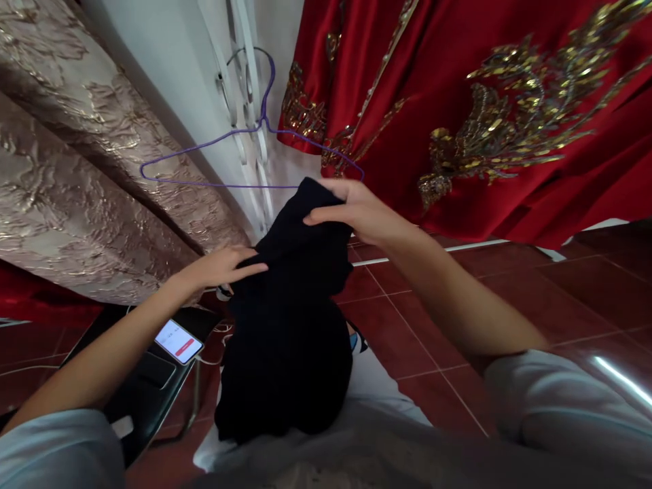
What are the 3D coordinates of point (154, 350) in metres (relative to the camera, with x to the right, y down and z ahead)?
(-0.455, 0.377, 0.484)

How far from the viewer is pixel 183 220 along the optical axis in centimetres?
47.8

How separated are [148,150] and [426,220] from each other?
522 millimetres

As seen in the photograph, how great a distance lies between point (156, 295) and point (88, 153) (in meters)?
0.348

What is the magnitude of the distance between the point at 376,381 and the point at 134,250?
1.820 feet

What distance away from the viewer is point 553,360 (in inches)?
10.70

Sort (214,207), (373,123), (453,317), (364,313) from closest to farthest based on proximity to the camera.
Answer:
(453,317), (373,123), (214,207), (364,313)

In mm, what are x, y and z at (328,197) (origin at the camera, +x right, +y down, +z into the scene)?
(0, -65, 233)

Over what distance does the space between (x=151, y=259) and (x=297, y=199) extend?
16.22 inches

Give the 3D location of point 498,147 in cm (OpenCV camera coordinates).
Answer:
(19.3, -15.2, 31.6)

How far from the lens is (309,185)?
0.698 ft

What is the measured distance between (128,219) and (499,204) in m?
0.599

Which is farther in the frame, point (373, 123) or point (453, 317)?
point (373, 123)

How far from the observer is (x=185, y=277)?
28.5cm

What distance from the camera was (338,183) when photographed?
24.0 cm

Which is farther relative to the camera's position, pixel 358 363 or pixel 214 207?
pixel 214 207

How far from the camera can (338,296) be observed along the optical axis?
1085 mm

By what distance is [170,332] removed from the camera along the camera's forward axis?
518 mm

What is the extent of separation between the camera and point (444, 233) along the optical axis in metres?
0.424

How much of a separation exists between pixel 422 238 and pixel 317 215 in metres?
0.109

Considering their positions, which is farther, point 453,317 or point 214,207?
point 214,207

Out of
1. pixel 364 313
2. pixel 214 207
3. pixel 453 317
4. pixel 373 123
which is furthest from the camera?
pixel 364 313

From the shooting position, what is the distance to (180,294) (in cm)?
27.2
